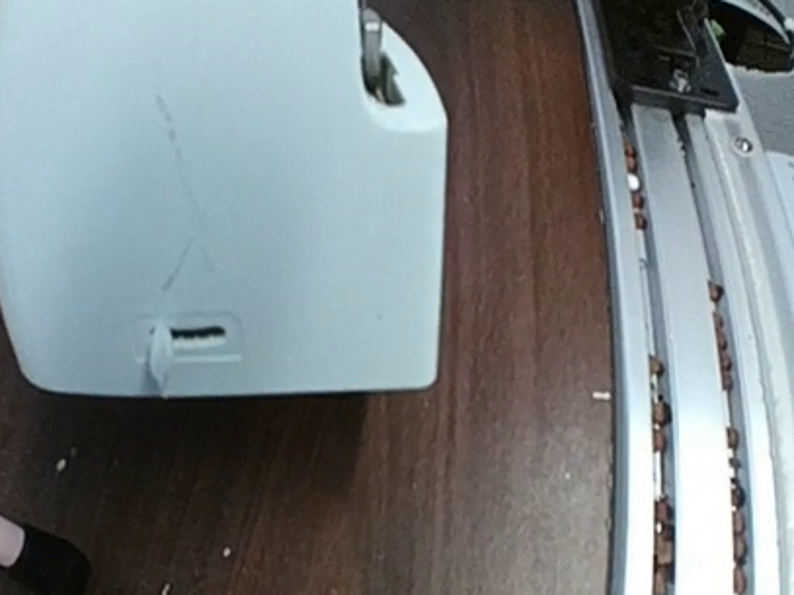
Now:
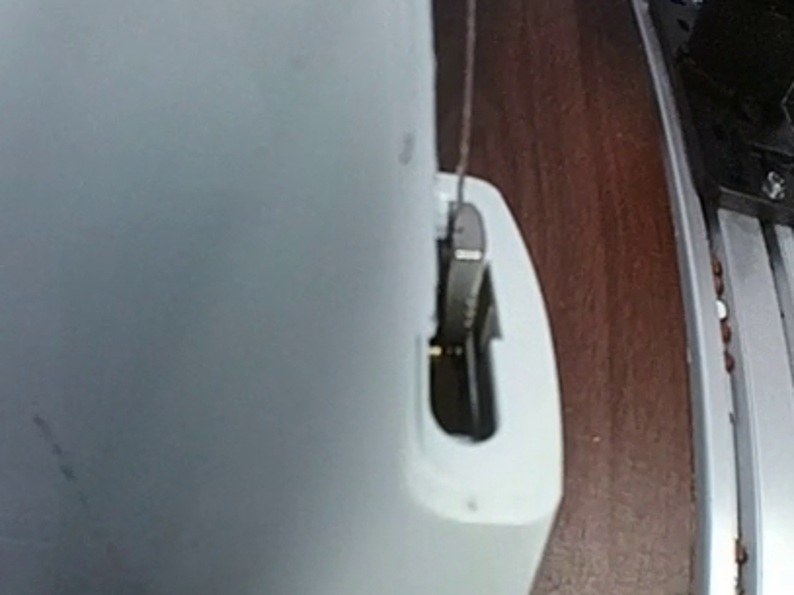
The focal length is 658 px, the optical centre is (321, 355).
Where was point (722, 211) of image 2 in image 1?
[635, 106]
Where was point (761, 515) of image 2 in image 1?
[672, 333]
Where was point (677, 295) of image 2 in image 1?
[593, 170]
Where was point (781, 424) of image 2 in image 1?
[688, 264]
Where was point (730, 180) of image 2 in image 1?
[641, 79]
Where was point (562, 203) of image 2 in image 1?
[492, 108]
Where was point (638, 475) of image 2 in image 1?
[559, 303]
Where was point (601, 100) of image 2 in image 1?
[530, 27]
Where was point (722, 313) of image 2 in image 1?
[635, 185]
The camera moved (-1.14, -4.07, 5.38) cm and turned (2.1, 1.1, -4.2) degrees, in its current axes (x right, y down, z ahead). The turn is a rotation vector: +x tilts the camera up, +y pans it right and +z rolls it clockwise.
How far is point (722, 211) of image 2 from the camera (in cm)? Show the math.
Match in image 1: (635, 106)
Lens distortion: too large to triangulate
Depth ≈ 24.2 cm
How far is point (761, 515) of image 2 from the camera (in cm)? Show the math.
Match in image 1: (672, 333)
Lens distortion: too large to triangulate
Depth ≈ 17.1 cm
